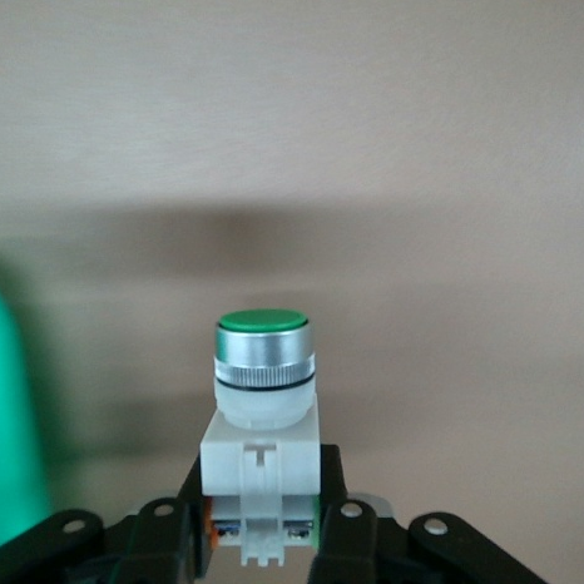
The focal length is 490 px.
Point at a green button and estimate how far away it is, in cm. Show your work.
Location: (263, 320)
Endpoints: (219, 320), (306, 320)
Apparent size = 306 - 219 = 87 px
Physical size ≈ 2.4 cm
Distance from the camera = focal length · physical size / apparent size = 490 · 2.4 / 87 = 13.5 cm
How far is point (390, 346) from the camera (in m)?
0.217
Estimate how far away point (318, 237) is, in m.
0.201
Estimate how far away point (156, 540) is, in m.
0.103
